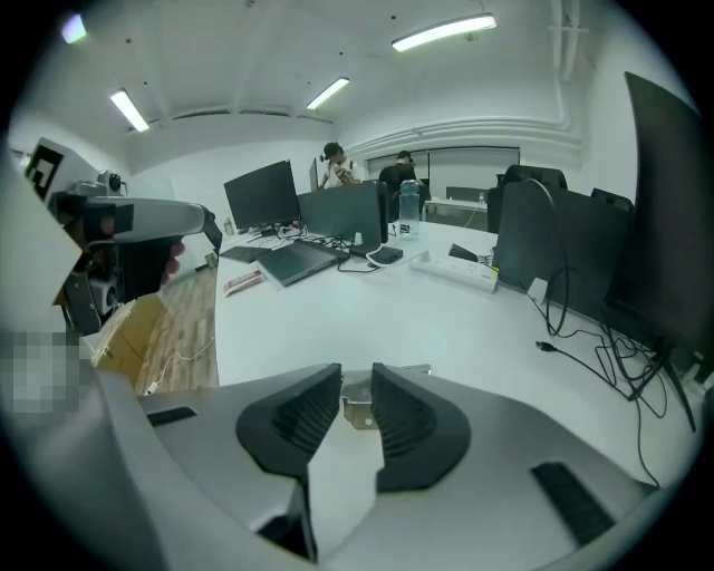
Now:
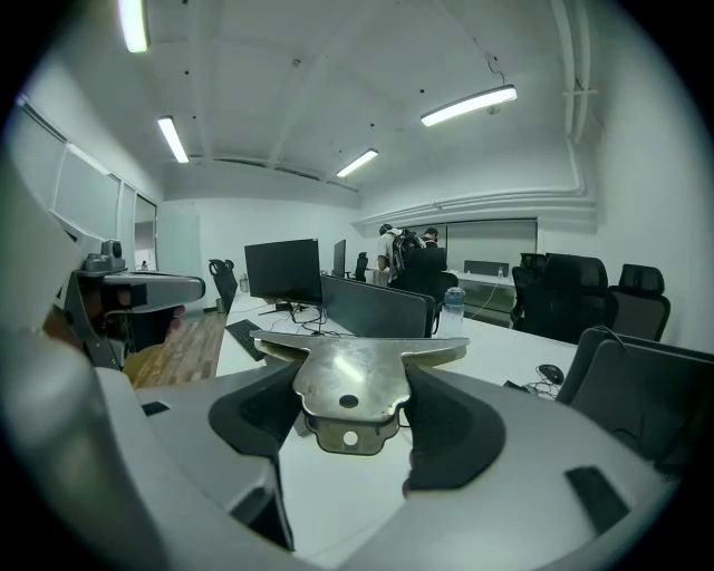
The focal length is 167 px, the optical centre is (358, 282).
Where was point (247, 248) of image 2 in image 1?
[226, 185]
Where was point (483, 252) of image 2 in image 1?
[465, 179]
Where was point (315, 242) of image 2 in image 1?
[287, 163]
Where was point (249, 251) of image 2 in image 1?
[228, 187]
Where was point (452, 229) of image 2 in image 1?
[434, 156]
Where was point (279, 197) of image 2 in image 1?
[248, 141]
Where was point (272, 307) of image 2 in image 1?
[258, 234]
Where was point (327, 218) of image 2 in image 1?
[302, 154]
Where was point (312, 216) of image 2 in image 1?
[286, 155]
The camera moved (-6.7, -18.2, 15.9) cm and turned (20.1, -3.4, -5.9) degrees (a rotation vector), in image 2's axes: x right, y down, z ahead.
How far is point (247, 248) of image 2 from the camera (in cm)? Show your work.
In image 1: (226, 185)
Lens distortion: too large to triangulate
Depth ≈ 102.0 cm
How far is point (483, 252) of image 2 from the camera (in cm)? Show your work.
In image 1: (465, 179)
Lens distortion: too large to triangulate
Depth ≈ 280.7 cm
